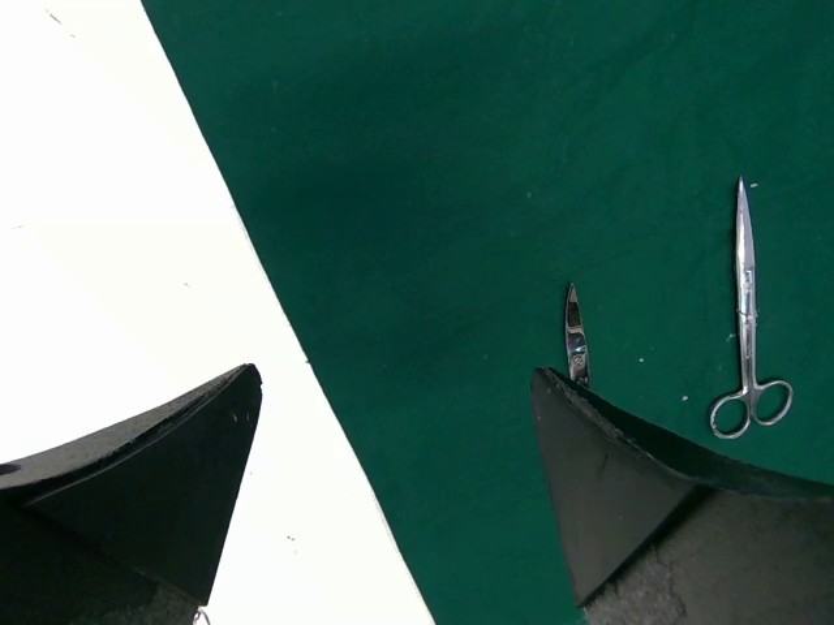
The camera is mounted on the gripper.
In the left-right direction, the scissors near (x=751, y=391) is displaced from the claw by 20.8 centimetres to the right.
The left/right gap between the gripper fingers and the dark green cloth drape measures 1.3 centimetres to the right.
The remaining forward travel before the fingers are even with the dark green cloth drape is 12.6 centimetres.
